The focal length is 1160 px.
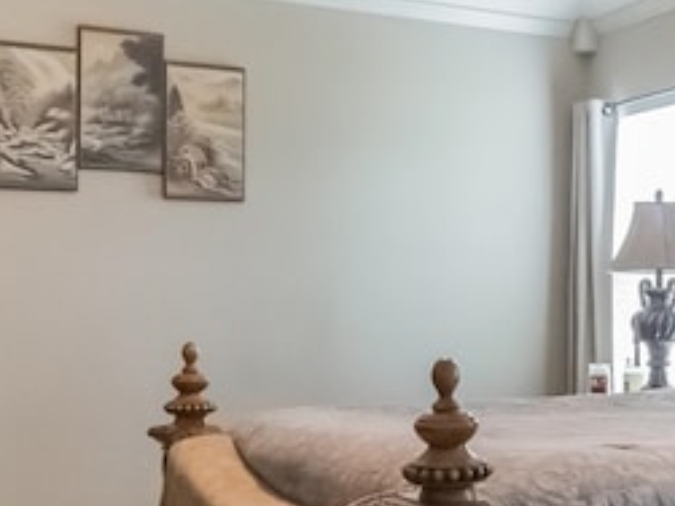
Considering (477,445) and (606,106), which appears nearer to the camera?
(477,445)

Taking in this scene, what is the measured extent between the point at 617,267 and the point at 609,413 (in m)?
1.42

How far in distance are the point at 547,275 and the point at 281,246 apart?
1328mm

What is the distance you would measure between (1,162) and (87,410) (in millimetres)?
998

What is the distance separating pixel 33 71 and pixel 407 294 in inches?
70.1

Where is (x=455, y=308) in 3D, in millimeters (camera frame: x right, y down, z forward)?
(545, 254, 5346)

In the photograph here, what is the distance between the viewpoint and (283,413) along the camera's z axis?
10.1 feet

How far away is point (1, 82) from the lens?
4695 mm

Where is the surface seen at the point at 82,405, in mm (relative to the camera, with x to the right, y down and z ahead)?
(-977, 596, 4751)

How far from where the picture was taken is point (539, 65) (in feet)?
18.3

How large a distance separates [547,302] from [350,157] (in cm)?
119

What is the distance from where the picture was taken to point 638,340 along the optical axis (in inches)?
185

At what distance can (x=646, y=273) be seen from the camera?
15.3 ft

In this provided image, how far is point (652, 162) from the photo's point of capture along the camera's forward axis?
17.2ft

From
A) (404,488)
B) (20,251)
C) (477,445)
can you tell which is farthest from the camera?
(20,251)

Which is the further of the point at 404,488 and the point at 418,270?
the point at 418,270

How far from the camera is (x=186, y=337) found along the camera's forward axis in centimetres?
493

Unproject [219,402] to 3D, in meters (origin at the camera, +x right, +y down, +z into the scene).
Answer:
(-0.48, 0.62, 4.96)

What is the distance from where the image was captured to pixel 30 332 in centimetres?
470

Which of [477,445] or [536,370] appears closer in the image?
[477,445]

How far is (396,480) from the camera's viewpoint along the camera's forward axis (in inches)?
81.8

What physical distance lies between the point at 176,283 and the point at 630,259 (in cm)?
185

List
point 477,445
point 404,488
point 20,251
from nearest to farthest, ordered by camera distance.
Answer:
point 404,488 → point 477,445 → point 20,251
